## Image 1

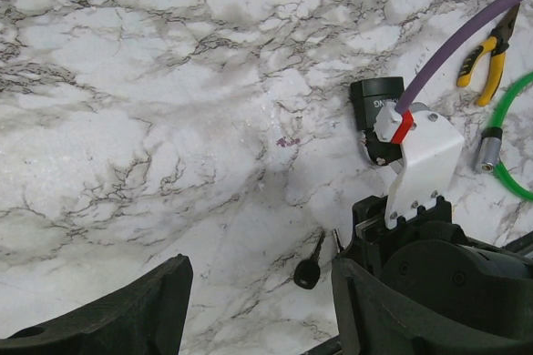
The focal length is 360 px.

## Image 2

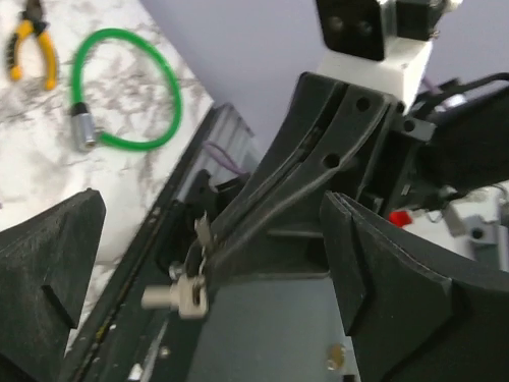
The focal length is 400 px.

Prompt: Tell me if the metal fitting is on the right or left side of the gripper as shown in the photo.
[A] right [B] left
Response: [B]

